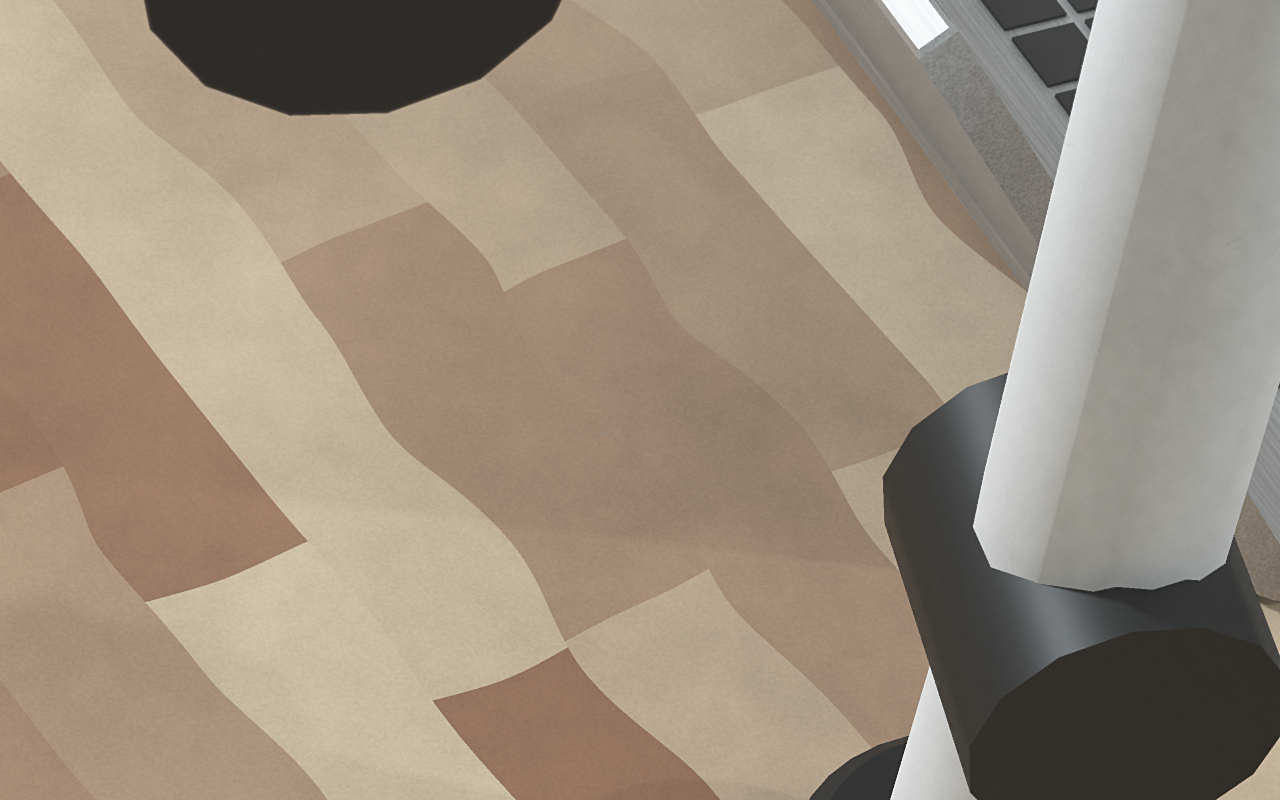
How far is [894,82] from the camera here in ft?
3.312

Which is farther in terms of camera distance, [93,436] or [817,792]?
[93,436]

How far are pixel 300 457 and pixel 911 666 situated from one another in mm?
128

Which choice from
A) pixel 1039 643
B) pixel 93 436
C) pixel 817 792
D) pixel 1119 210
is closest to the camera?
pixel 1119 210

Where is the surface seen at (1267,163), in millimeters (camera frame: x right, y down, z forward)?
(93, -35, 725)

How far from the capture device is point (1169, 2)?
709mm

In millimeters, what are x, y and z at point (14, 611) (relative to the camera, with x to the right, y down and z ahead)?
(-119, 40, 935)

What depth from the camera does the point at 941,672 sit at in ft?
2.677

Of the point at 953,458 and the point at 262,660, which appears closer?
the point at 953,458

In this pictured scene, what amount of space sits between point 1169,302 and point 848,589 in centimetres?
23.5

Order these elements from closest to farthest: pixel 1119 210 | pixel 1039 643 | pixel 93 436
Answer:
pixel 1119 210 → pixel 1039 643 → pixel 93 436

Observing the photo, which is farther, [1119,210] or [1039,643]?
[1039,643]

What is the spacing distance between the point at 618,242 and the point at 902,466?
8.14 inches

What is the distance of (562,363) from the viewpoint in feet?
3.290

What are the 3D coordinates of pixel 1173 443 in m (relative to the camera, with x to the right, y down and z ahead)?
(0.084, 0.007, 0.769)

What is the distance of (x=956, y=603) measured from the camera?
0.811 meters

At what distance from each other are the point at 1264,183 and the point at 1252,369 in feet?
0.144

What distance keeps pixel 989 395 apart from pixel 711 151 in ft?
0.782

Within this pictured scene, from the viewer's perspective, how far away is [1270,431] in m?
1.002

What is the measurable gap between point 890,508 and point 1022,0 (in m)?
0.270

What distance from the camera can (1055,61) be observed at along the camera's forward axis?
3.510ft

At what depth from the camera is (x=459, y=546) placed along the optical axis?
37.95 inches

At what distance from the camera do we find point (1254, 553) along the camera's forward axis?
3.159 ft
